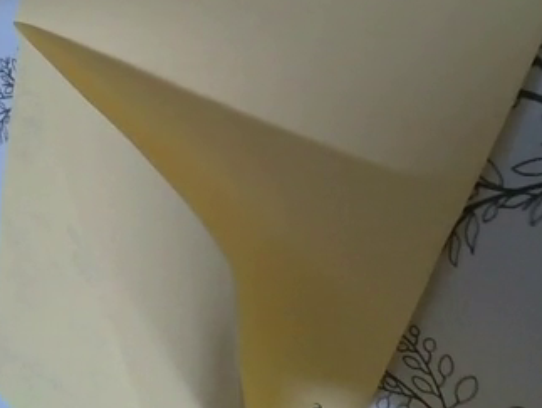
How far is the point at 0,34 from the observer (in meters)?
0.139

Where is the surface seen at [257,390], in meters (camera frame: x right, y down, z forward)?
(-0.003, 0.034, 0.119)

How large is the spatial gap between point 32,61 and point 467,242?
0.095 metres

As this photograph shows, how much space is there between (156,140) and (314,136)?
0.033 m

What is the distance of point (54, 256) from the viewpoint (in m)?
0.145

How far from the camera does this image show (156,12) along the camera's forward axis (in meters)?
0.113

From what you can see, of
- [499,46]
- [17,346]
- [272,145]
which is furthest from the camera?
[17,346]

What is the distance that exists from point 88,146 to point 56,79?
0.62 inches

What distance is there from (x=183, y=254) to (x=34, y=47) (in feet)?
0.180

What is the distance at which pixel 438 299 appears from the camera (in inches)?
3.80

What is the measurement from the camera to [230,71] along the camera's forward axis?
10.8 centimetres

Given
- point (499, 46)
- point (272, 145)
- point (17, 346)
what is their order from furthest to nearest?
1. point (17, 346)
2. point (272, 145)
3. point (499, 46)

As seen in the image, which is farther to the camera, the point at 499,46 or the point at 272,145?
the point at 272,145

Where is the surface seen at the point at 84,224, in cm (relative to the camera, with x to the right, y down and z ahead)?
(-4.0, 0.4, 13.6)

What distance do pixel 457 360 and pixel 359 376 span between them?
1.6 centimetres

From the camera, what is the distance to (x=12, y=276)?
6.12 inches

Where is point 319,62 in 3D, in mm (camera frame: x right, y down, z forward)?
(7, -21, 99)

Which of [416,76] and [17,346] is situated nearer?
[416,76]

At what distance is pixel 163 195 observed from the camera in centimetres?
12.2

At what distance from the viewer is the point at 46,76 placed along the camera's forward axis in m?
0.133

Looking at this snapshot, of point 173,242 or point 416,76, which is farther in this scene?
point 173,242

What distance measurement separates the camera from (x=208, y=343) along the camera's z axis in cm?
12.3

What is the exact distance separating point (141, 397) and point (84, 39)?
7.5 cm
